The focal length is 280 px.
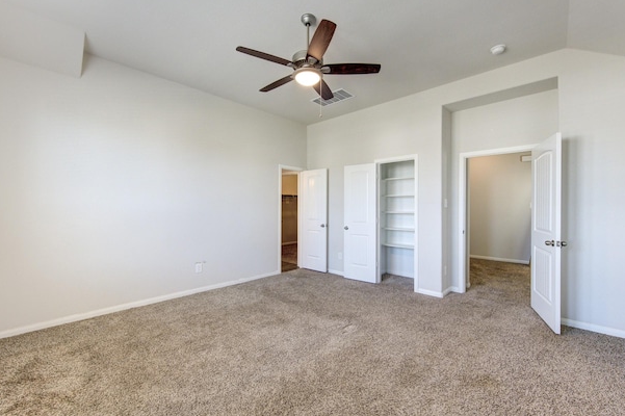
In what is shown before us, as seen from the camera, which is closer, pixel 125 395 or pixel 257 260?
pixel 125 395

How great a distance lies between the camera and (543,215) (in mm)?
3223

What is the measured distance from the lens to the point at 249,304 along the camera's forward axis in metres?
3.70

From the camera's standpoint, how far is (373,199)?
482 cm

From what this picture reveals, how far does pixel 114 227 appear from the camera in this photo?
132 inches

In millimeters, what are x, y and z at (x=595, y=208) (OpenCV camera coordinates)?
(2934, 7, 2967)

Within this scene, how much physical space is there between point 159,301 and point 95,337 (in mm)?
1010

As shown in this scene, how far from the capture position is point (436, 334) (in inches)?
112

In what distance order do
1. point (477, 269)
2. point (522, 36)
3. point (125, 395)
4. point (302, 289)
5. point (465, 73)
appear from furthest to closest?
point (477, 269)
point (302, 289)
point (465, 73)
point (522, 36)
point (125, 395)

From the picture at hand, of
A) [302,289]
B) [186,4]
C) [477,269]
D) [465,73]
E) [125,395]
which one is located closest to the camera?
[125,395]

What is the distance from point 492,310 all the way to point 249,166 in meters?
4.10

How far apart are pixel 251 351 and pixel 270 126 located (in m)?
3.89

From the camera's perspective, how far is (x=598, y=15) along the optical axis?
2.45m

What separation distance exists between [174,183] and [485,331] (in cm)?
418

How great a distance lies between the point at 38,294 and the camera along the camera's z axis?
2.87 metres

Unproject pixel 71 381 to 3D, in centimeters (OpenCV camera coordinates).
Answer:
(-179, 129, 203)

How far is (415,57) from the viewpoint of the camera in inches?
130

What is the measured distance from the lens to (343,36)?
9.36 ft

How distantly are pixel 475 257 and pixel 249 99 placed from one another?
6.33m

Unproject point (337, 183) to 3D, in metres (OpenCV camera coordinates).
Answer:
(0.48, -0.47, 5.42)

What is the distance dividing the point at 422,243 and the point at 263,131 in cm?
331

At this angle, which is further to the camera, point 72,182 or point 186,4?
point 72,182

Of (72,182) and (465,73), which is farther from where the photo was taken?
(465,73)
